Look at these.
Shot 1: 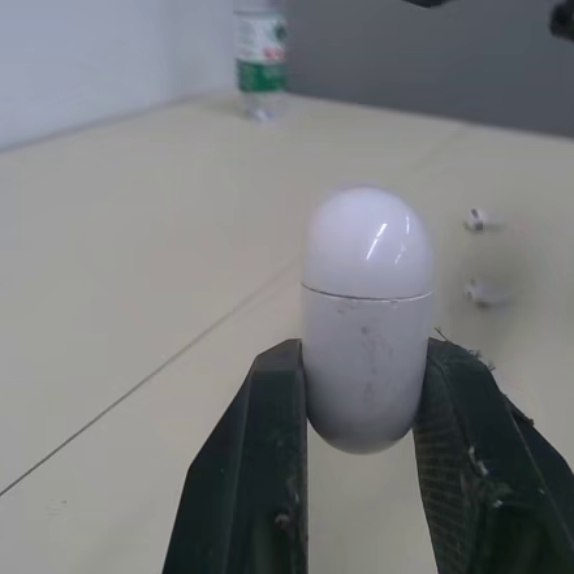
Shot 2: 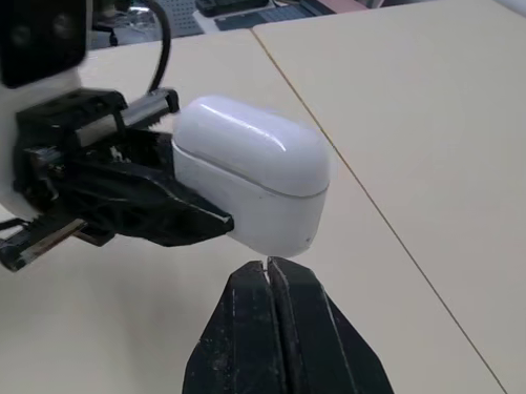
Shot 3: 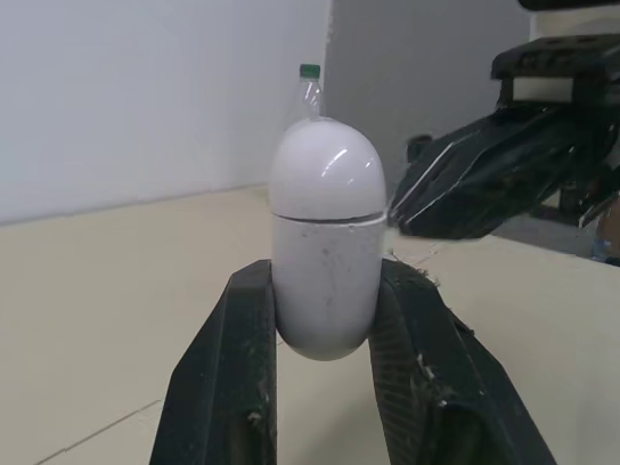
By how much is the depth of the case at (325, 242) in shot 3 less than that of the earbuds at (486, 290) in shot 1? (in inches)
9.8 inches
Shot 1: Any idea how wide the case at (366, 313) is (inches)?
0.8 inches
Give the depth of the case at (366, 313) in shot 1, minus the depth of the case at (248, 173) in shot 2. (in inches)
-1.4 inches
